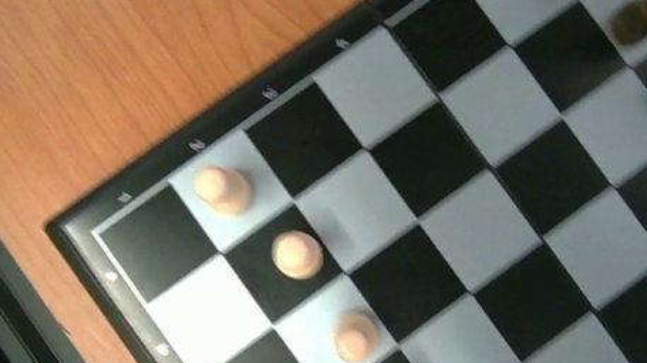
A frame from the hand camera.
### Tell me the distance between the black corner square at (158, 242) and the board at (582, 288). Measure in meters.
About 0.15 m.

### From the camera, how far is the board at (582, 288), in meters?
About 0.20 m.

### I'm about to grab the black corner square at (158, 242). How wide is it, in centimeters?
About 3 cm.

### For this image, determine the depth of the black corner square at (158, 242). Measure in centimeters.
About 20 cm.

